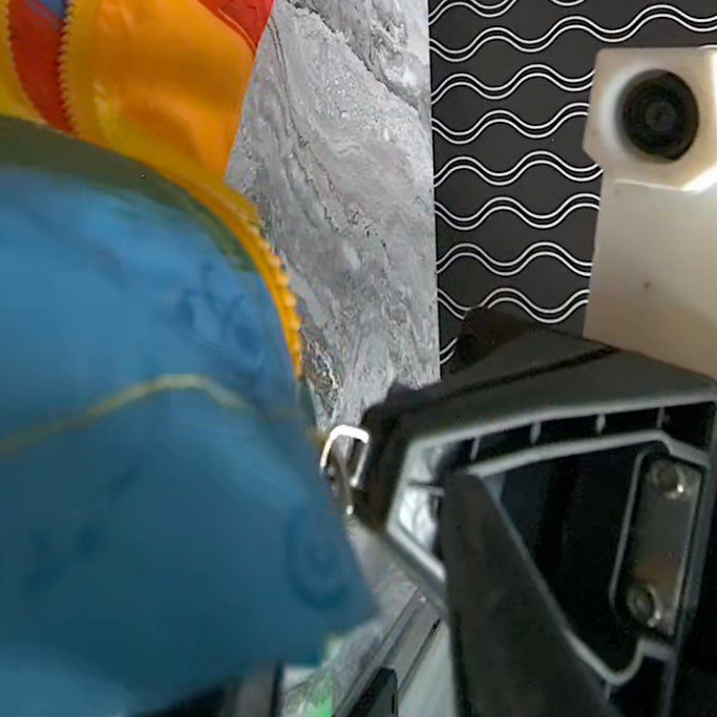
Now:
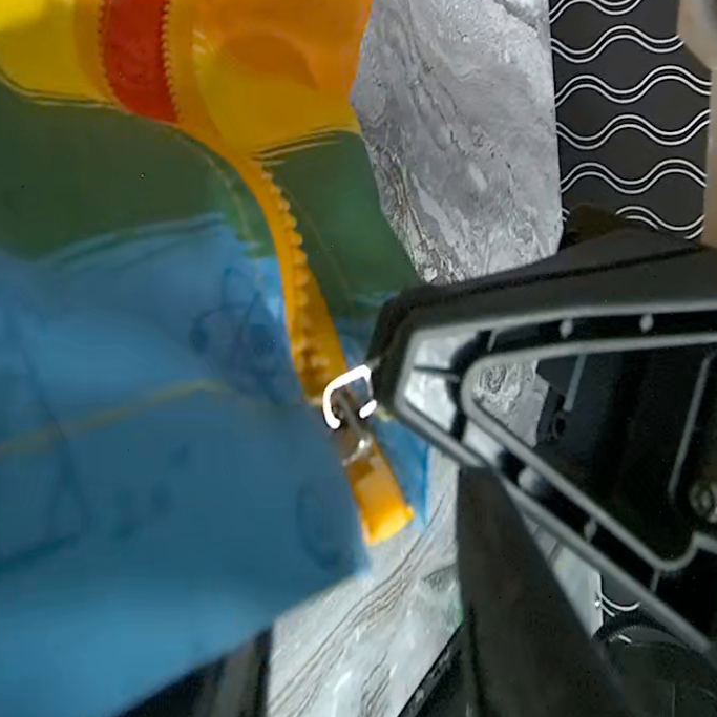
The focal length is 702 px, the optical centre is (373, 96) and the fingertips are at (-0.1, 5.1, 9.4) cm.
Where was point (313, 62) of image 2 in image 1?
[195, 129]
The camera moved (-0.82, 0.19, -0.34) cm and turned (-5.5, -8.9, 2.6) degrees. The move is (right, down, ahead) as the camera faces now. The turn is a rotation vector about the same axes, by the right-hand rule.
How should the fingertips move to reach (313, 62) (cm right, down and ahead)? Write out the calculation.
Match in image 1: (195, 129)
Lens distortion: small
With the camera's turn undone = (195, 129) rotated by (5.5, 8.9, -2.6) degrees = (308, 67)
Disparity in x = 308 - 313 = -5 px, too small to triangulate
Estimated depth ≈ 25.2 cm
Right of the camera = (x - centre x) × depth / focal length = (313 - 373) × 25.2 / 702 = -2.2 cm
Down from the camera = (y - centre y) × depth / focal length = (62 - 96) × 25.2 / 702 = -1.2 cm
Offset = (right, down, depth) - fingertips = (-2.2, -1.2, 25.2) - (-0.1, 5.1, 9.4) = (-2.1, -6.3, 15.8) cm
Between the fingers? no
